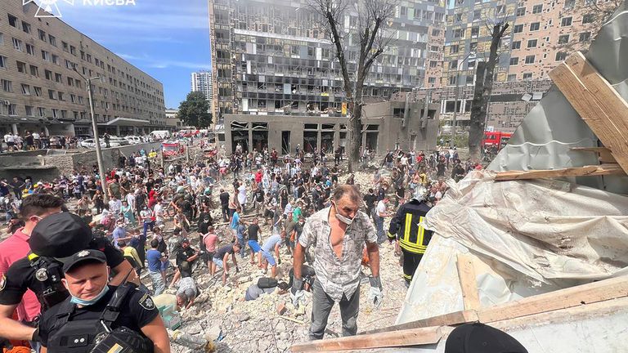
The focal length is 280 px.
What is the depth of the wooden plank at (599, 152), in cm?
236.7
